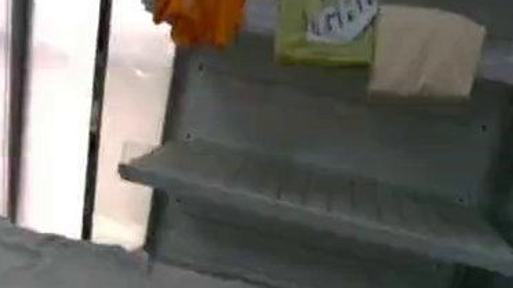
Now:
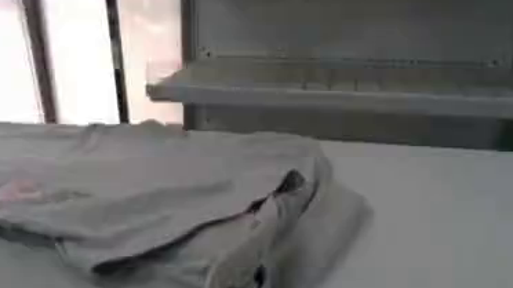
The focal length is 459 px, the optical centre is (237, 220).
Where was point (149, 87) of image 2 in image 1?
[122, 166]
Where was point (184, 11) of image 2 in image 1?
[172, 90]
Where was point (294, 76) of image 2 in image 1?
[270, 180]
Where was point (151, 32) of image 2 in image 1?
[135, 100]
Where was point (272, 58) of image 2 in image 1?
[251, 153]
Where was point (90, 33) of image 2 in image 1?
[74, 88]
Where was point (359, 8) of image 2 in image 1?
[341, 124]
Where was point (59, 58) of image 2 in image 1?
[37, 105]
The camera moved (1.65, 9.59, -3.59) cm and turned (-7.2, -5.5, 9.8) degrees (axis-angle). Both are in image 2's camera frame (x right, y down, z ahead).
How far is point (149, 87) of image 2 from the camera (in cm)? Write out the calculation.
In image 1: (122, 166)
Lens distortion: small
Corrected for the turn = (122, 166) rotated by (7.2, 5.5, -9.8) degrees = (154, 125)
Parallax in y = 125 − 87 = 38 px
Pixels from centre = 125 − 220 = -95 px
Depth = (focal length × move down − pixels from centre × move ahead) / parallax = (459 × 9.59 − (-95) × (-3.59)) / 38 = (4401.81 − 341.05) / 38 = 4060.76 / 38 = 106.9 cm
